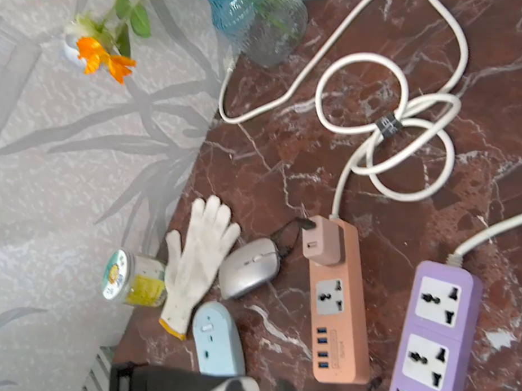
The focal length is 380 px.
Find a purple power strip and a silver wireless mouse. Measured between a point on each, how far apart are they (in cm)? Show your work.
Purple power strip: at (444, 302), depth ≈ 33.6 cm
Silver wireless mouse: at (253, 265), depth ≈ 51.3 cm
Offset across the image ≈ 17.2 cm
Depth offset = 51.3 - 33.6 = 17.7 cm
Straight-line distance = sqrt(offset across the image^2 + depth offset^2) = sqrt(17.2^2 + 17.7^2) = 24.7 cm
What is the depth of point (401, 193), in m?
0.419
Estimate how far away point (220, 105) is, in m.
0.721
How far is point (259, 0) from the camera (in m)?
0.577
